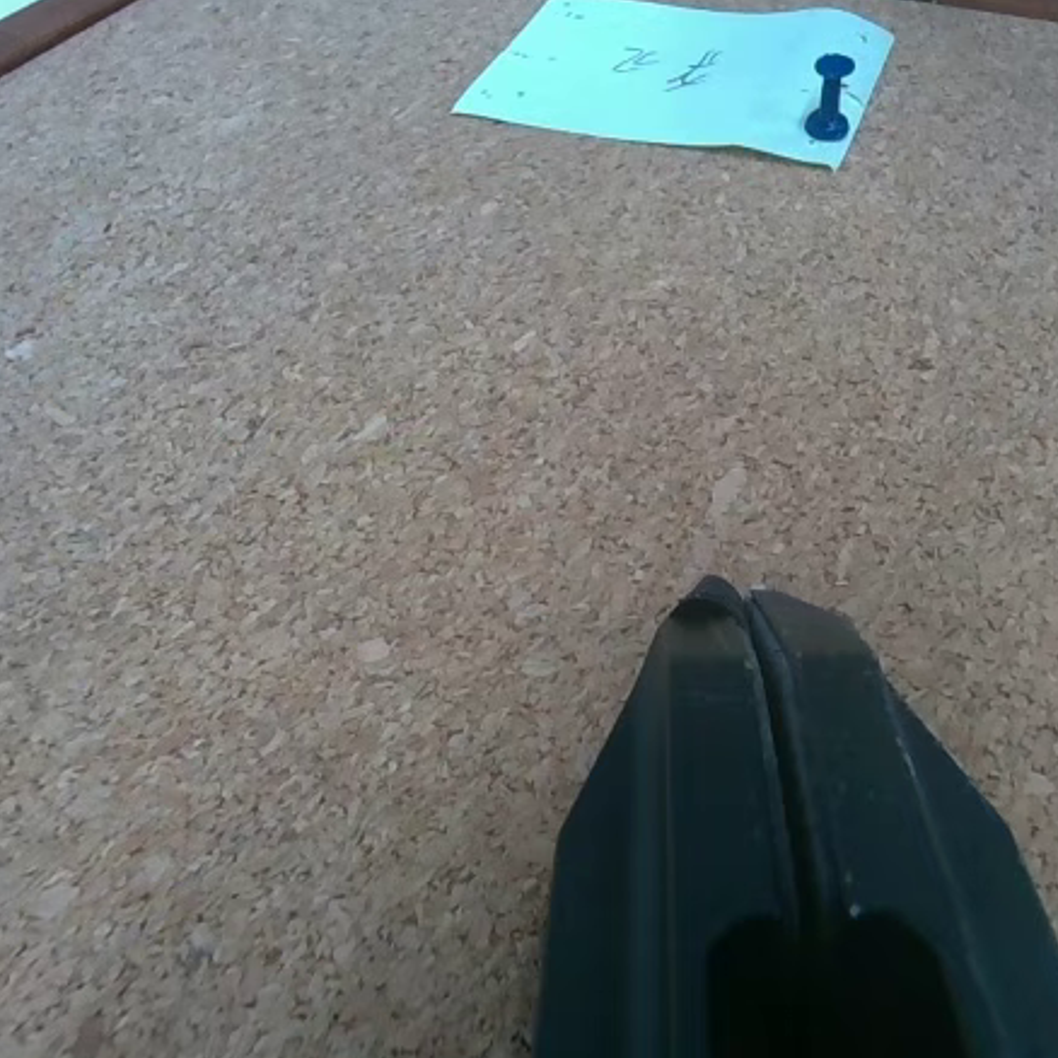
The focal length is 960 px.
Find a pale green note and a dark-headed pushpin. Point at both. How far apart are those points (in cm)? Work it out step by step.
Pale green note: at (679, 76), depth ≈ 18.5 cm
Dark-headed pushpin: at (827, 100), depth ≈ 16.6 cm
Gap in the image plane ≈ 2.9 cm
Depth gap = 18.5 − 16.6 = 1.9 cm
Straight-line distance = √(gap in the image plane² + depth gap²) = √(2.9² + 1.9²) = 3.5 cm
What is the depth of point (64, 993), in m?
0.09
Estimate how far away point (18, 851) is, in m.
0.10
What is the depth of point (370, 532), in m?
0.12
